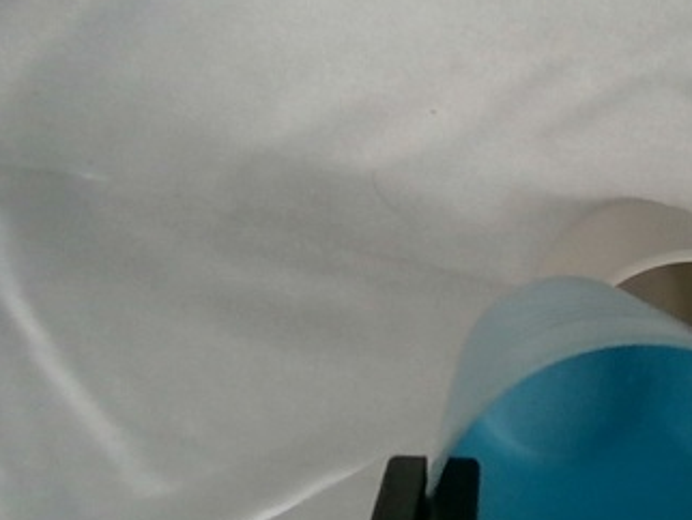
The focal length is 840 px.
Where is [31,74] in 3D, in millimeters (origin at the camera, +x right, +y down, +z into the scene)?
(-121, -73, 345)

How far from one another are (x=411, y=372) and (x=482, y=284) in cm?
5.0

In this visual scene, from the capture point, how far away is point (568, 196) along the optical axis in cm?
33.0

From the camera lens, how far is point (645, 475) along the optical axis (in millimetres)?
211

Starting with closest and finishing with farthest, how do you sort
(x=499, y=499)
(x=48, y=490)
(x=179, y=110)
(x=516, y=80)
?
(x=499, y=499) < (x=516, y=80) < (x=179, y=110) < (x=48, y=490)

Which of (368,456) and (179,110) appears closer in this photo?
(179,110)

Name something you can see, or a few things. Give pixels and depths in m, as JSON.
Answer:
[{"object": "cup", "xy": [650, 488], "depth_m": 0.208}]

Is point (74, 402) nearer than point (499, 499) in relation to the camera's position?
No

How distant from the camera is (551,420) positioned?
227mm

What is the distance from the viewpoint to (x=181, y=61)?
0.34m

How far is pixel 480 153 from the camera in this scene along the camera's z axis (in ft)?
1.08

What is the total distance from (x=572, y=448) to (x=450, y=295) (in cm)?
13.0

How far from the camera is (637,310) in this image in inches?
7.96

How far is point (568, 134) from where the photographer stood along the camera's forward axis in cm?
32.3

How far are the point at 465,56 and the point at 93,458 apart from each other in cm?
23.9

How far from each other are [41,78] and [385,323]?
167 millimetres

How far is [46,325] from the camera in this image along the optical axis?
37.6cm

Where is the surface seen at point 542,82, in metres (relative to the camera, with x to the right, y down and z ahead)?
(0.077, -0.070, 0.318)
